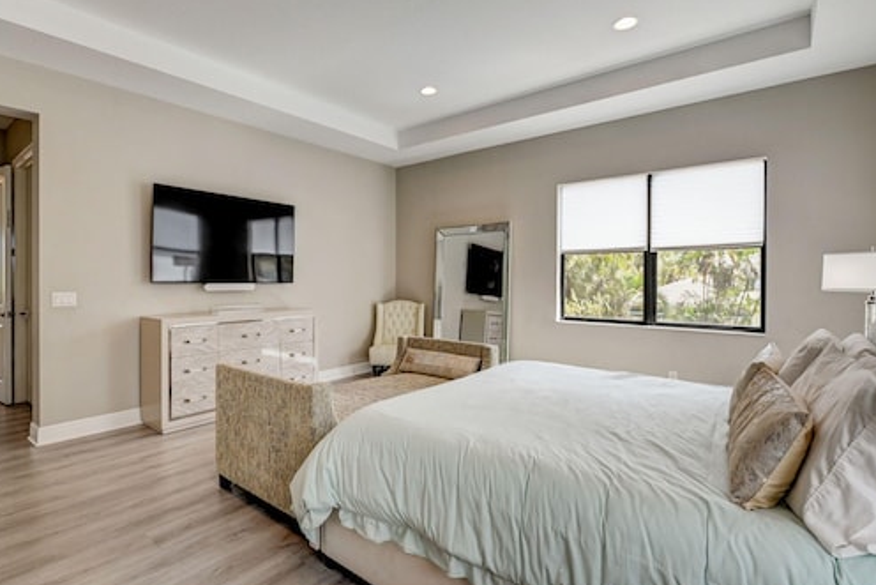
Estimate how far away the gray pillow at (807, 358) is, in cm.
208.6
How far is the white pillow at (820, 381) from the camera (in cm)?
176.4
